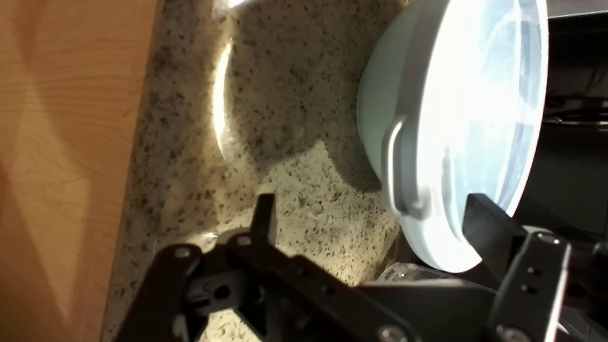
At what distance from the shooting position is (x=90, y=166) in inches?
5.18

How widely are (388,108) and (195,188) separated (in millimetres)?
108

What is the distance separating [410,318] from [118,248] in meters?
0.10

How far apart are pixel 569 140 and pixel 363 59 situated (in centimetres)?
24.7

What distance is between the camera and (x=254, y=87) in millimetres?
168

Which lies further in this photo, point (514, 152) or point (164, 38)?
point (514, 152)

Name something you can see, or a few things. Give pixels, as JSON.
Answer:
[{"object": "light wooden panel", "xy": [61, 156]}]

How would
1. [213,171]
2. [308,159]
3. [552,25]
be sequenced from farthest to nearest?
[552,25], [308,159], [213,171]

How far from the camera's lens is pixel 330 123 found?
0.22 meters

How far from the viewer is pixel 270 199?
149 millimetres

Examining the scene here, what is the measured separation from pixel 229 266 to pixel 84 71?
0.10 m

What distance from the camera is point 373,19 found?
0.25 meters

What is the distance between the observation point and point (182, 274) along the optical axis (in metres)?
0.10

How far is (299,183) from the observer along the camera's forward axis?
20.4 centimetres

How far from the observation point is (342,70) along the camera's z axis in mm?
225

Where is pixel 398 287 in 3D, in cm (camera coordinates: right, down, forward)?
(2.6, 3.2, 9.6)

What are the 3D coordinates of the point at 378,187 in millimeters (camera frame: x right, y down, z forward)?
(60, 13, 291)

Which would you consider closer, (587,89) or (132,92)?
(132,92)
